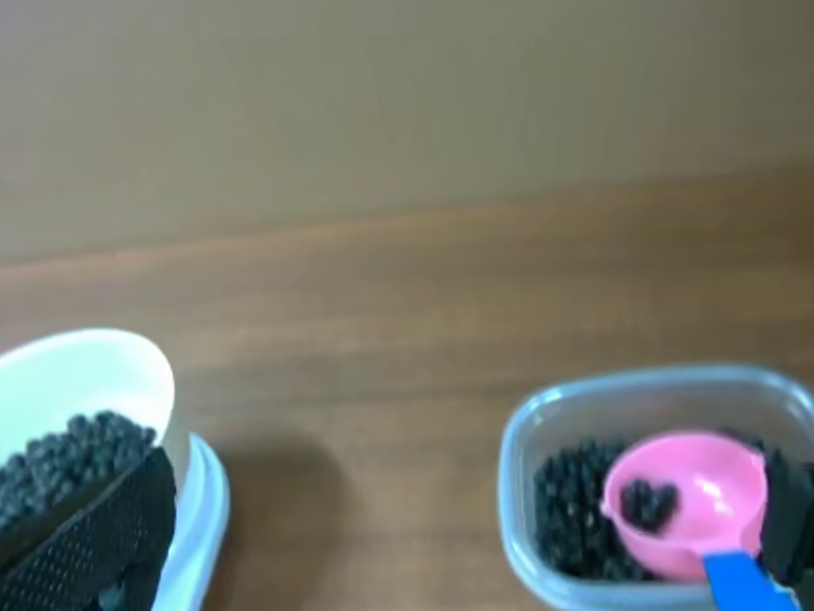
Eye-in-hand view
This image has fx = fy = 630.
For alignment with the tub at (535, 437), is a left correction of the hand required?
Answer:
No
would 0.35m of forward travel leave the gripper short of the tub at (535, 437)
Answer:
No
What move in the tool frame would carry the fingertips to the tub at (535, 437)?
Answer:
Right 0.028m, down 0.149m, forward 0.189m
